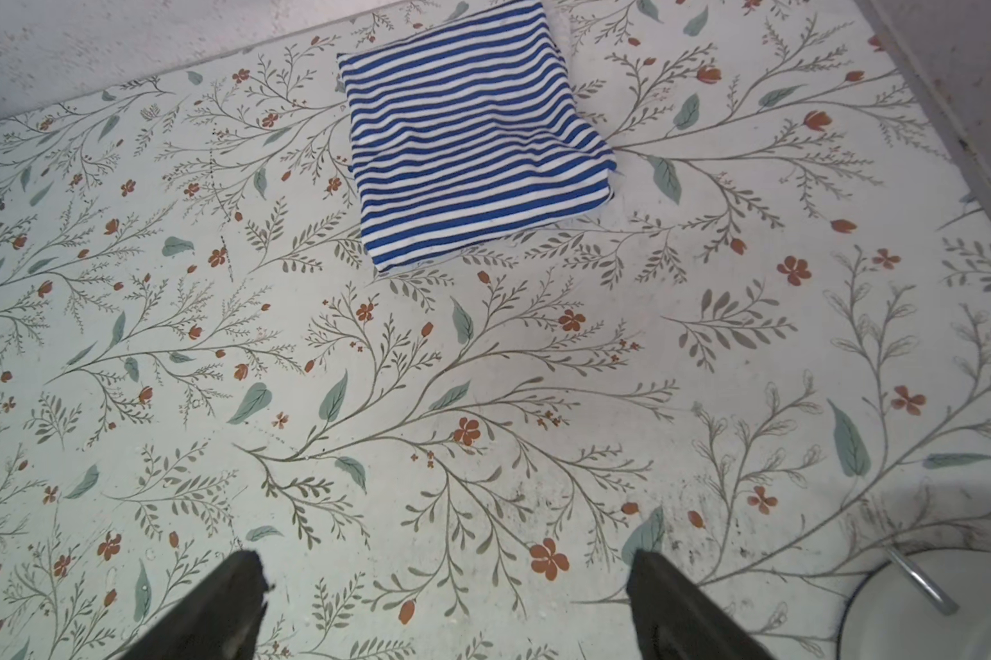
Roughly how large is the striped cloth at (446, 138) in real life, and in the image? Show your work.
Actual size: about 16.4 cm
Edges: (350, 170), (572, 98)
Apparent size = sqrt((572 - 350)^2 + (170 - 98)^2) = 233 px
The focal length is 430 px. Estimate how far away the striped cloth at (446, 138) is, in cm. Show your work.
Distance from the camera = focal length * actual size / apparent size = 430 * 16.4 / 233 = 30.3 cm
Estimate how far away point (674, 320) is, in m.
0.255
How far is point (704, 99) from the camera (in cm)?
30.4
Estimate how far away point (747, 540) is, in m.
0.210
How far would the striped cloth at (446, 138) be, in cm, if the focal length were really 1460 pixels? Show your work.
Distance from the camera = focal length * actual size / apparent size = 1460 * 16.4 / 233 = 102.8 cm
